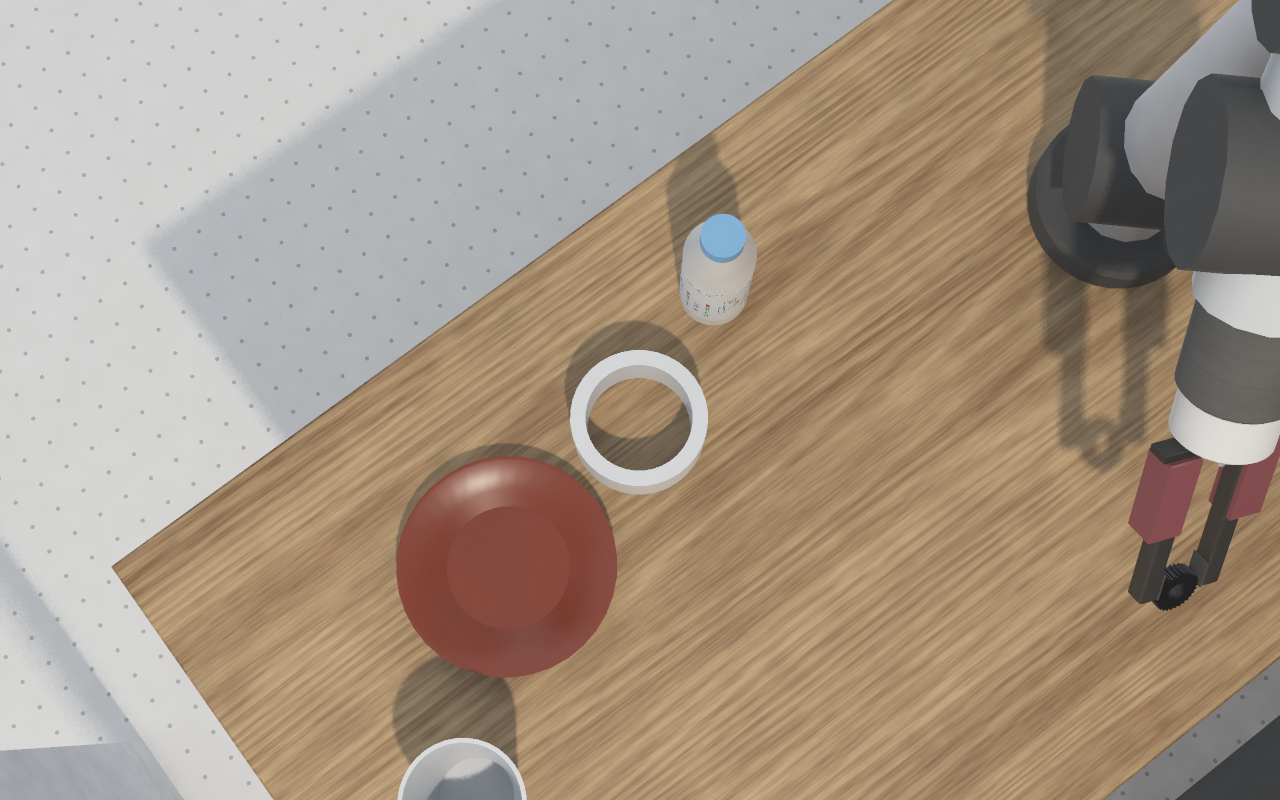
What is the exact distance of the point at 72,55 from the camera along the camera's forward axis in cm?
212.0

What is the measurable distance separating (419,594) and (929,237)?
461 millimetres

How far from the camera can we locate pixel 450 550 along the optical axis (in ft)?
3.957

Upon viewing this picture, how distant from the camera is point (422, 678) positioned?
1.194 metres

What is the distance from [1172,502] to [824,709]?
336 millimetres

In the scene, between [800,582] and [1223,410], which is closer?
[1223,410]

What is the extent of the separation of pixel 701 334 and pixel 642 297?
0.171ft

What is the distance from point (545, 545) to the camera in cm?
120.7

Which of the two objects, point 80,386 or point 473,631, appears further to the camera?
point 80,386

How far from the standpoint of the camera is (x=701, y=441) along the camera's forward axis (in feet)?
3.858

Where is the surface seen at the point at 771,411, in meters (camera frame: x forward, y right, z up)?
(1.229, 0.097, -0.008)

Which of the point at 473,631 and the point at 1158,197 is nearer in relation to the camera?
the point at 1158,197

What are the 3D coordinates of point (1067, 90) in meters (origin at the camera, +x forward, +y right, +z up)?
(1.274, 0.327, 0.236)

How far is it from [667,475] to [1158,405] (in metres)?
0.371

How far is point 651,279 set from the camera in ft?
4.091

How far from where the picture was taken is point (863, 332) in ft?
4.067

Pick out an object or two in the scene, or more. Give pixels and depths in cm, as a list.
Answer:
- gear [1176,586]: 102.7 cm
- bottle [717,270]: 111.8 cm

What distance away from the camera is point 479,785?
117.6cm
